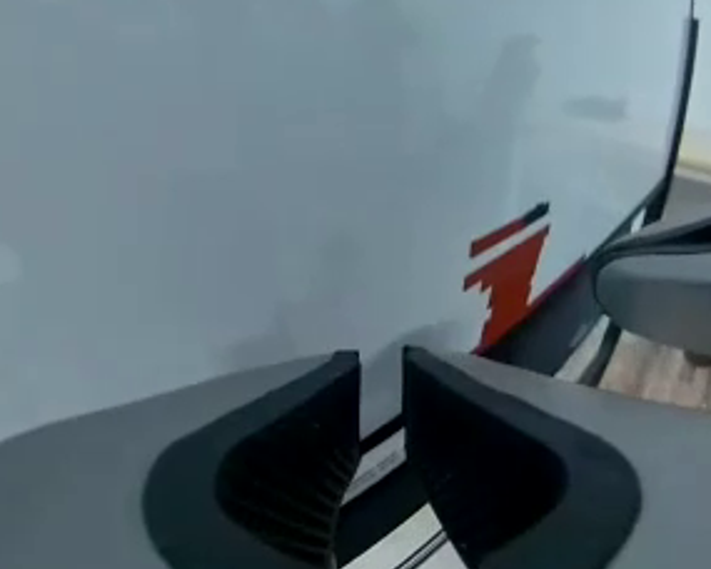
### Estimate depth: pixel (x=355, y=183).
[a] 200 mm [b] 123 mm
[b] 123 mm

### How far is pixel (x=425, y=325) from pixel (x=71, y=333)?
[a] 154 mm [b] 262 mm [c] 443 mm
[a] 154 mm

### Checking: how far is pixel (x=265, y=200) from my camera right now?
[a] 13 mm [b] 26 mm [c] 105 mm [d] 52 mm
[c] 105 mm

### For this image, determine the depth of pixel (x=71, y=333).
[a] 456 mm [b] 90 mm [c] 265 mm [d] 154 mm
[b] 90 mm

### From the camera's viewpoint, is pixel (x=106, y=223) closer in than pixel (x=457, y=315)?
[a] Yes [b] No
[a] Yes

